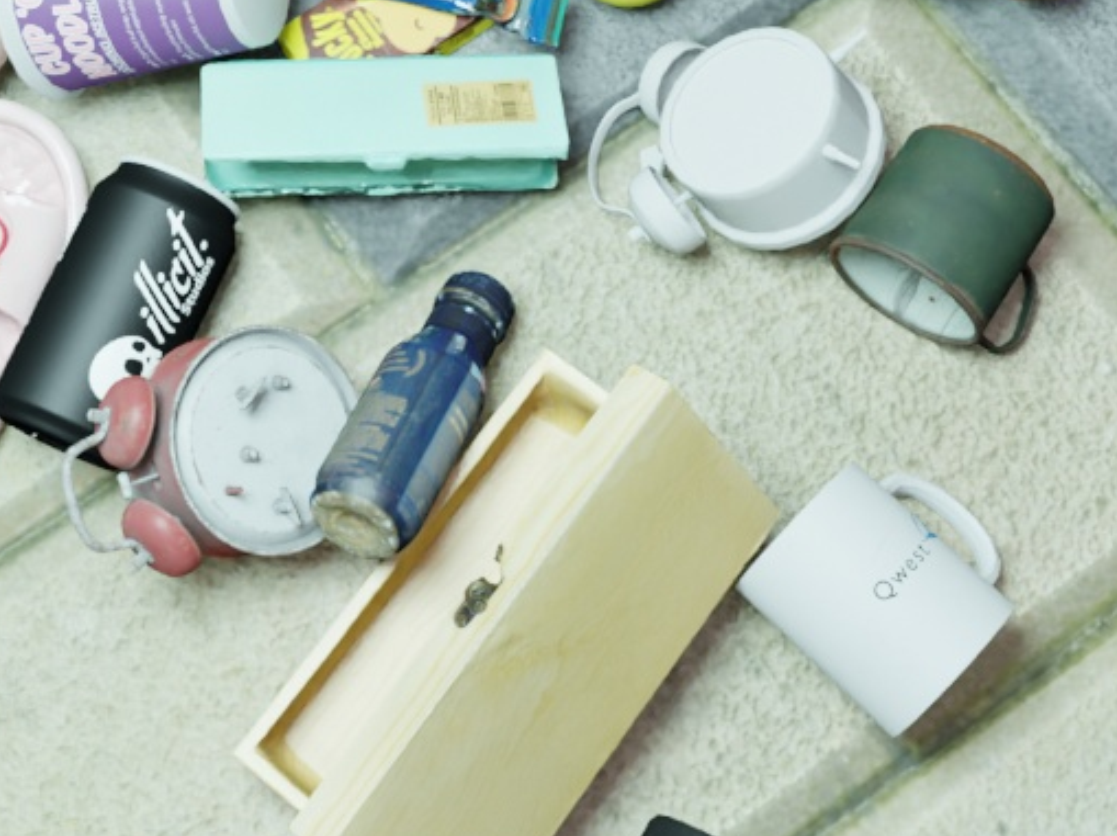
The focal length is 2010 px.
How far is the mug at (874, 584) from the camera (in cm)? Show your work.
Endpoints: (804, 505), (973, 665)
True span ≈ 11.0 cm
Span in pixels = √((973 − 804)² + (665 − 505)²) = 233 px
Depth = focal length × true span ÷ span in pixels = 2010 × 11.0 ÷ 233 = 94.9 cm
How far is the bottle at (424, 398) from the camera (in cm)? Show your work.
Endpoints: (495, 278), (343, 551)
True span ≈ 15.2 cm
Span in pixels = √((495 − 343)² + (551 − 278)²) = 312 px
Depth = focal length × true span ÷ span in pixels = 2010 × 15.2 ÷ 312 = 97.9 cm
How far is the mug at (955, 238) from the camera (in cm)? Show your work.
Endpoints: (842, 225), (1024, 339)
True span ≈ 10.7 cm
Span in pixels = √((1024 − 842)² + (339 − 225)²) = 215 px
Depth = focal length × true span ÷ span in pixels = 2010 × 10.7 ÷ 215 = 100.0 cm
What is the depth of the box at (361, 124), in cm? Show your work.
Endpoints: (201, 134), (567, 122)
True span ≈ 18.7 cm
Span in pixels = √((567 − 201)² + (134 − 122)²) = 366 px
Depth = focal length × true span ÷ span in pixels = 2010 × 18.7 ÷ 366 = 102.7 cm
